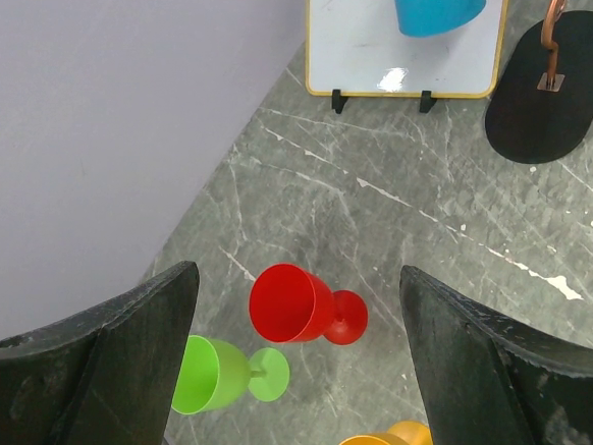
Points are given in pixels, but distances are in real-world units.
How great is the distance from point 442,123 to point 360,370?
14.46 inches

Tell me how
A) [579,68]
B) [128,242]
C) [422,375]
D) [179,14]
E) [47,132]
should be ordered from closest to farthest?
[422,375], [579,68], [47,132], [179,14], [128,242]

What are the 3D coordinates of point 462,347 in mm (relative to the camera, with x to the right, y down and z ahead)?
(41, 31, 98)

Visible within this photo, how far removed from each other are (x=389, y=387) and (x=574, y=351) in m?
0.466

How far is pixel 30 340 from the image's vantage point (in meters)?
0.075

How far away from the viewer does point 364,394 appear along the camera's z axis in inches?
20.11

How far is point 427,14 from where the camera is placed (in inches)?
14.26

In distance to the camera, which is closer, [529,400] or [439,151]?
[529,400]

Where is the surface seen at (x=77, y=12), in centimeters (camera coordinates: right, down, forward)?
(-27.3, -26.3, 49.8)

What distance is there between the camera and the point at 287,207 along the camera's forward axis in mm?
662

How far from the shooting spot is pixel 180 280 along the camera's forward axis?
13.1 centimetres

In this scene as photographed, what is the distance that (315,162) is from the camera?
2.180ft

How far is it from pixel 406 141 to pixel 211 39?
1.144 ft

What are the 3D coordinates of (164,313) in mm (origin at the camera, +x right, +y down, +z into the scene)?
(-38, 26, 116)

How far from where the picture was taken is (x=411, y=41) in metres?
0.572

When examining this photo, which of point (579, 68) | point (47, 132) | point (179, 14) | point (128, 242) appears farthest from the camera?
point (128, 242)

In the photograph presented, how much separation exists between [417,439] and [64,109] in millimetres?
615

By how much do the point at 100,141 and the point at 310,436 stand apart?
0.516 meters

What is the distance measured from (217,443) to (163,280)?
0.563 metres

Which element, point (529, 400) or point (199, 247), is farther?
point (199, 247)

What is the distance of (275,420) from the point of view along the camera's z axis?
556 mm

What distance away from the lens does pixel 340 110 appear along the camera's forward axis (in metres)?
0.663

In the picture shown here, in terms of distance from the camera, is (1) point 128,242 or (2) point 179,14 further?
(1) point 128,242
